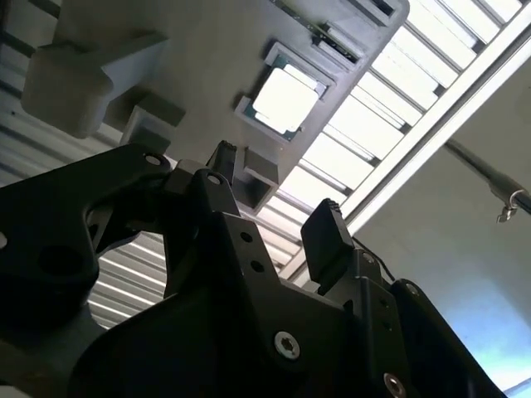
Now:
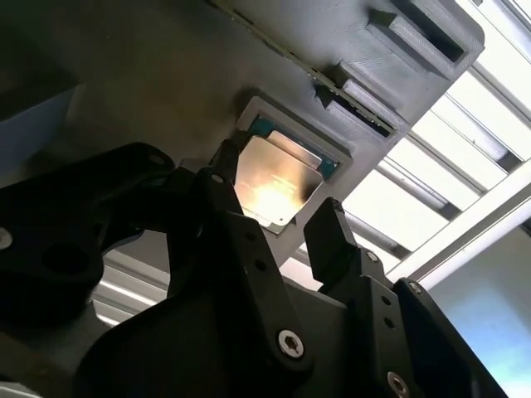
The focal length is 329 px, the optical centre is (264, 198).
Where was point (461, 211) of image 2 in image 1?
[411, 127]
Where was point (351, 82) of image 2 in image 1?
[332, 29]
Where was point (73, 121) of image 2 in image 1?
[161, 63]
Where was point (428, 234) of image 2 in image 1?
[391, 146]
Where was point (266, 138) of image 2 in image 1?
[283, 69]
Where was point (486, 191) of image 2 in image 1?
[426, 111]
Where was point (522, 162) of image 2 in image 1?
[446, 89]
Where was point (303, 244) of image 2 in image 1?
[306, 155]
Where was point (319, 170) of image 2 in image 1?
[315, 90]
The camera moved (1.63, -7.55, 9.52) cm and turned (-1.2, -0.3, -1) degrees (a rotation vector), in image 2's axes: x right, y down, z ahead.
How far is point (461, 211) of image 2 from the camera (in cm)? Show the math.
Match in image 1: (411, 127)
Lens distortion: small
With the camera's turn undone = (411, 127) rotated by (1.2, 0.3, 1) degrees = (415, 122)
Disparity in y = 122 − 211 = -89 px
Pixels from centre = 122 − 198 = -76 px
Depth = (focal length × move down − pixels from centre × move ahead) / disparity = (329 × (-7.55) − (-76) × 9.52) / (-89) = (-2483.95 − (-723.52)) / (-89) = -1760.43 / (-89) = 19.8 cm
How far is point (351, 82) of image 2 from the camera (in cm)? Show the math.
Match in image 1: (332, 29)
Lens distortion: small
With the camera's turn undone = (332, 29) rotated by (1.2, 0.3, 1) degrees = (338, 21)
Disparity in y = 21 − 82 = -61 px
Pixels from centre = 21 − 198 = -177 px
Depth = (focal length × move down − pixels from centre × move ahead) / disparity = (329 × (-7.55) − (-177) × 9.52) / (-61) = (-2483.95 − (-1685.04)) / (-61) = -798.91 / (-61) = 13.1 cm
